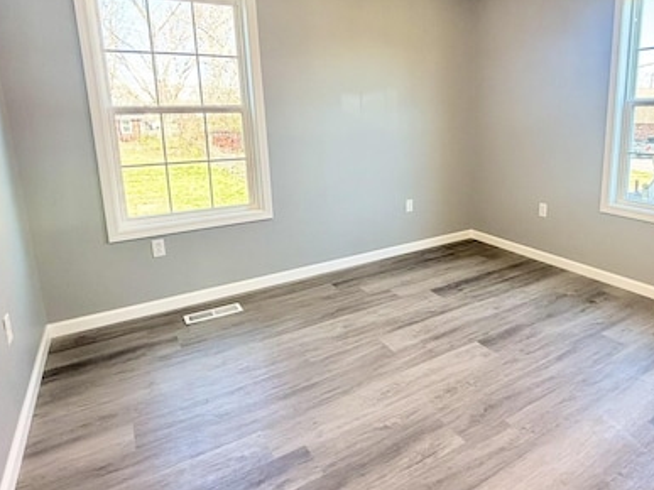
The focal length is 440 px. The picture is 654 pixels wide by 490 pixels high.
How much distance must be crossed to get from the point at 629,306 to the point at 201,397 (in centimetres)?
263

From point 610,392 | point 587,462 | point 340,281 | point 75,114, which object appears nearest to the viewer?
point 587,462

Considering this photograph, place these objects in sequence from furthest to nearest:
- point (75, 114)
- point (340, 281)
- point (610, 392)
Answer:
point (340, 281)
point (75, 114)
point (610, 392)

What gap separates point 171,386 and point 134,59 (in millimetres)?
1960

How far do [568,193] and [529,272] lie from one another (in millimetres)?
718

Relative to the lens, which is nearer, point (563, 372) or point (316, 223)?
point (563, 372)

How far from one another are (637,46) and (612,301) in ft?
5.85

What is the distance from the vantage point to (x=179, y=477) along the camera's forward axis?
1891 mm

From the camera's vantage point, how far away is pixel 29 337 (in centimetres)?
261

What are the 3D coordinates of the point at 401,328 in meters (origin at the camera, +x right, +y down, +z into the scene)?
(0.48, 0.50, 2.75)

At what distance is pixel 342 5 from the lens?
3.25 m

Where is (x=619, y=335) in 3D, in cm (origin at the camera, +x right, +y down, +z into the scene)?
(172, 54, 240)

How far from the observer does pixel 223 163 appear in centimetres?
329

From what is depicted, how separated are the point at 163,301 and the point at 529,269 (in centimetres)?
276

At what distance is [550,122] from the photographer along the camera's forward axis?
327cm

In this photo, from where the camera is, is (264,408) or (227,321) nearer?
(264,408)

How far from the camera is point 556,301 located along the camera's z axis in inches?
113

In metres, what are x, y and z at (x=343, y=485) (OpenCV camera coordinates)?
(0.09, 0.86, 1.73)

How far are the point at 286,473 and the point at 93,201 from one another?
2.06m

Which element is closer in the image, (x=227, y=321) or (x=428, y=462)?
(x=428, y=462)

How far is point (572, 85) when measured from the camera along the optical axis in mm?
3019

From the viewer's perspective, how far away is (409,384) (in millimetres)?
2234

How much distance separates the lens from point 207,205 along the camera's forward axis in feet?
10.9
